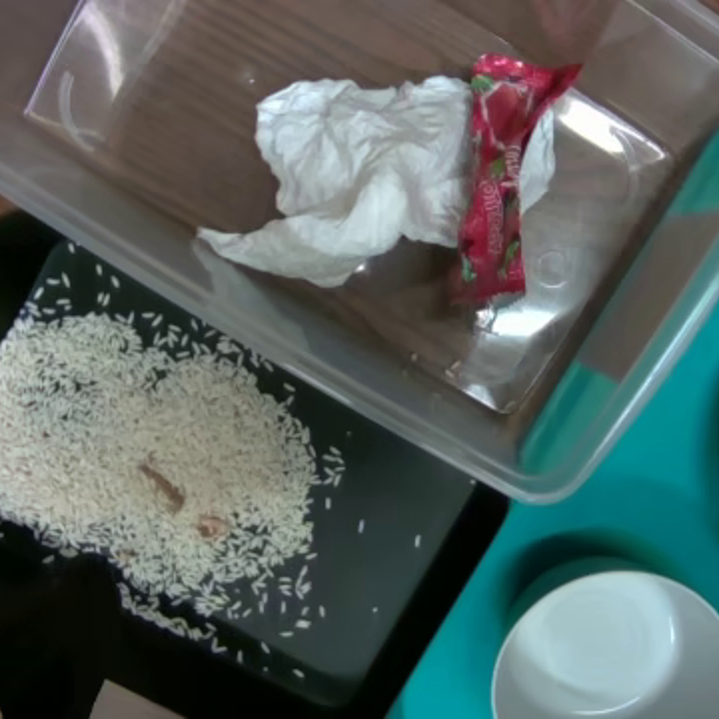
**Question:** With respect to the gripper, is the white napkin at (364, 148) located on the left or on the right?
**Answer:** left

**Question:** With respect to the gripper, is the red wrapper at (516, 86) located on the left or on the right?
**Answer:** right

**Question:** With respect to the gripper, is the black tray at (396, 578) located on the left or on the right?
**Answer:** left

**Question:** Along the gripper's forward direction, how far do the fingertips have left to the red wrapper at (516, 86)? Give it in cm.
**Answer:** 25 centimetres

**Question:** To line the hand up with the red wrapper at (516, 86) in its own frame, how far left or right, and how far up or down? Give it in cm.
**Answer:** right: 4 centimetres / up: 5 centimetres

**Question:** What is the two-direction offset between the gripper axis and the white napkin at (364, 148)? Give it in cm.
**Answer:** left: 3 centimetres / up: 3 centimetres

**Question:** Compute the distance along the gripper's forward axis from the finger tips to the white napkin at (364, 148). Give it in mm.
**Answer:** 228 millimetres

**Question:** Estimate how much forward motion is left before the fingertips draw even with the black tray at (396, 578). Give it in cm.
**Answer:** 19 centimetres

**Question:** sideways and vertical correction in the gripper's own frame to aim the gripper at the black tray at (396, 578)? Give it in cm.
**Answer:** left: 2 centimetres / down: 19 centimetres

